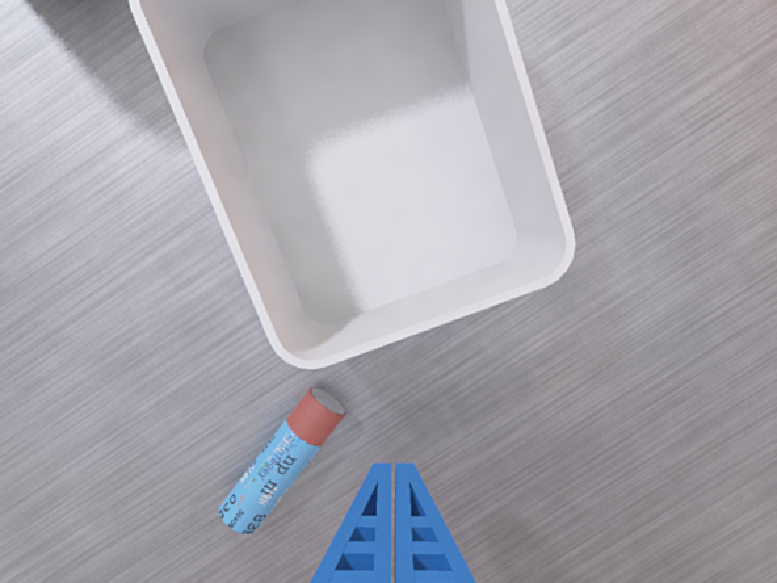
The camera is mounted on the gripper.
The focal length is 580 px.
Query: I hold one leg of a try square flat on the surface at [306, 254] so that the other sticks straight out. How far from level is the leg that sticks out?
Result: 90°
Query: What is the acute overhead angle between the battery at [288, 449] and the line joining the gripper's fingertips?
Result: 54°
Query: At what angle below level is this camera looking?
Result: 83°
